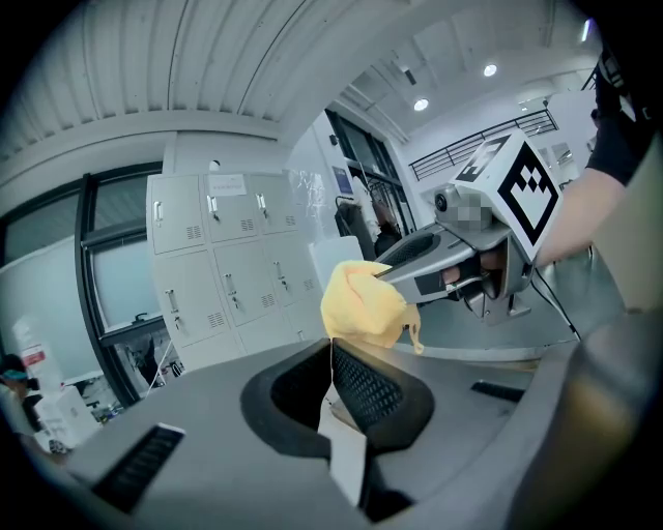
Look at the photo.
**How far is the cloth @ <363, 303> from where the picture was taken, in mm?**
111mm

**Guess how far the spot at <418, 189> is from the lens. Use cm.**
520.4cm

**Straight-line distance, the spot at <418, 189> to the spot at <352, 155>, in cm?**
348.5cm

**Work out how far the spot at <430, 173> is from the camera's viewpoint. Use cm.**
493.3cm

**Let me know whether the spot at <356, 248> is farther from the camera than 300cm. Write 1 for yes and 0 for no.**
0

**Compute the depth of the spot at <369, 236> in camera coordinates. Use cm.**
163.6cm

